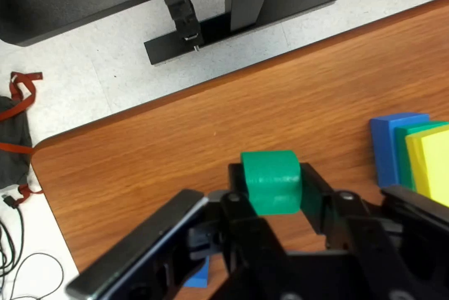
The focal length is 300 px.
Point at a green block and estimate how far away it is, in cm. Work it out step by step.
Position in the image: (273, 178)
Endpoints: (270, 151), (273, 214)
Apparent span = sqrt((273 - 270)^2 + (214 - 151)^2) = 63 px
Real span ≈ 3.4 cm
Depth = focal length * real span / apparent span = 300 * 3.4 / 63 = 16.2 cm
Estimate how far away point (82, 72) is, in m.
0.966
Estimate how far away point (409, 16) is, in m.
0.237
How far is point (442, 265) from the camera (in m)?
0.101
